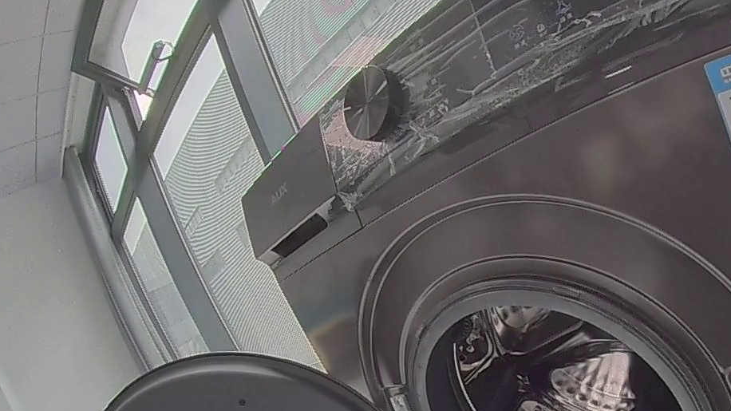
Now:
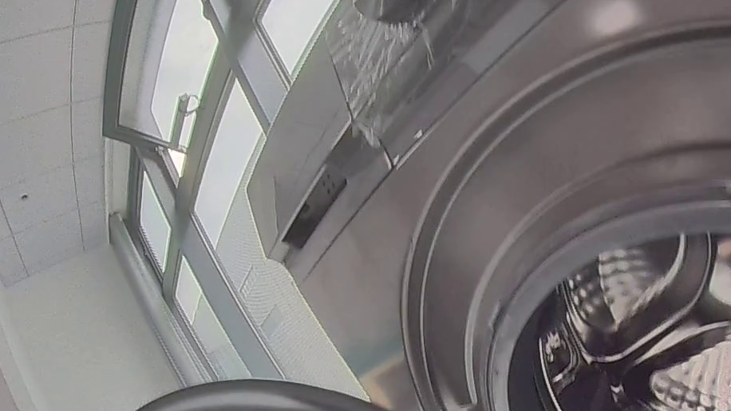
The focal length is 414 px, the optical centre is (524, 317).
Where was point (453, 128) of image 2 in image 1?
[404, 214]
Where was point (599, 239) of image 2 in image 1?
[488, 299]
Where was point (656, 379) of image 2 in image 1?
[555, 374]
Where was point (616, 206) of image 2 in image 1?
[497, 282]
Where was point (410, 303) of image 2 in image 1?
[365, 312]
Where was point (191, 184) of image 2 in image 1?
[154, 129]
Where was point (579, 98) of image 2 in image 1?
[481, 218]
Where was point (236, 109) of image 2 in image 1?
[209, 63]
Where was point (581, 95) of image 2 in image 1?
[482, 216]
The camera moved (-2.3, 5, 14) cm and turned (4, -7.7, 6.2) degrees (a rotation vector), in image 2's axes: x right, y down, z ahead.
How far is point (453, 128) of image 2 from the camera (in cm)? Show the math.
Match in image 1: (404, 214)
Lens distortion: too large to triangulate
Depth by eye ≈ 21.4 cm
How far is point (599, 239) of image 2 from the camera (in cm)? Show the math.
Match in image 1: (488, 299)
Lens distortion: small
Without the rotation = (488, 299) rotated by (-4, 7.7, -6.2) degrees = (543, 329)
Disparity in y = 329 − 239 = 90 px
Pixels from centre = 329 − 317 = 12 px
Depth = (focal length × move down − pixels from centre × move ahead) / disparity = (414 × 5 − 12 × 14) / 90 = (2070 − 168) / 90 = 1902 / 90 = 21.1 cm
